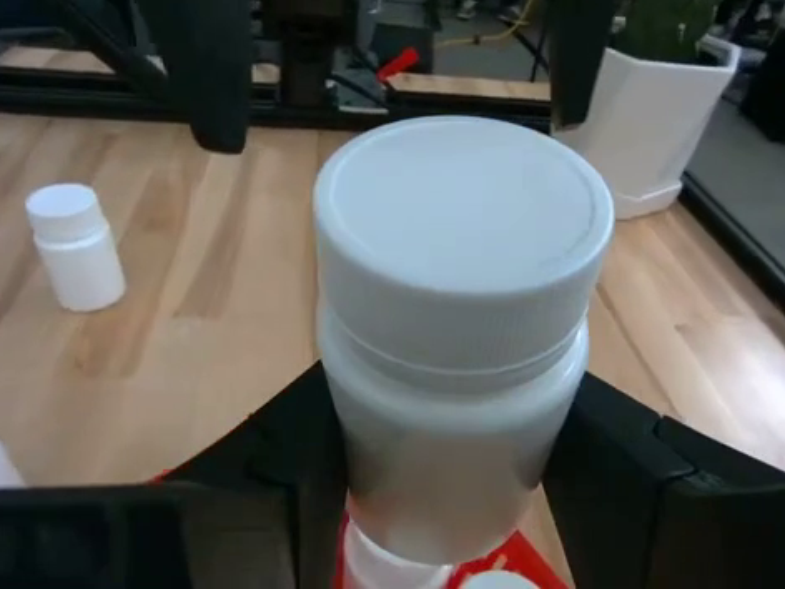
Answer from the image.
Set the gripper width for the cap at (461,240): how wide is it in centimetres? Roughly is fine. Tell me briefly. -> Probably around 3 cm.
In this picture, how far from the camera is the white pill bottle at (463,306) in centimetres? Roughly is fine. Tell me briefly. -> It's 5 cm away.
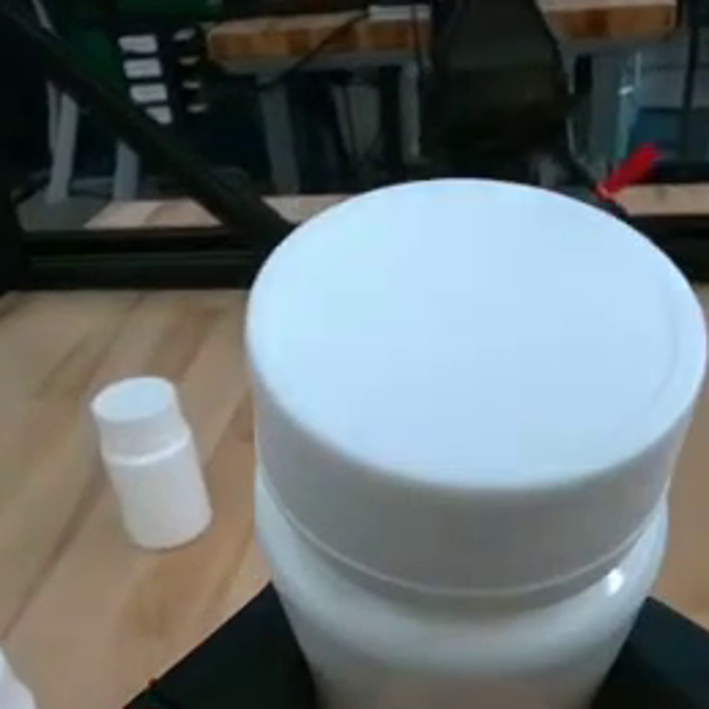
In this picture, how far from the camera is the cap at (469,354) in centimetres? Roughly is fine. Tell me briefly. -> It's 6 cm away.
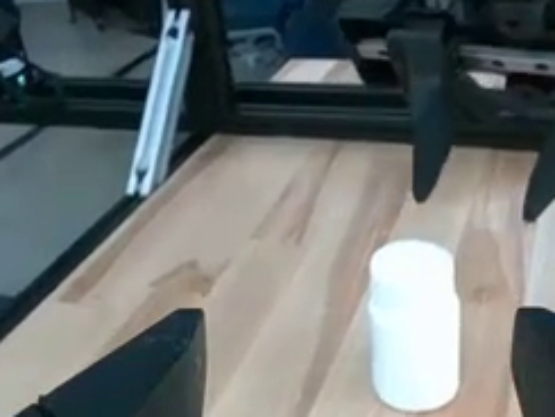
In this picture, how far from the camera is the lone bottle at (413,322) in centimetres? Roughly is fine. Tell me briefly. -> It's 31 cm away.
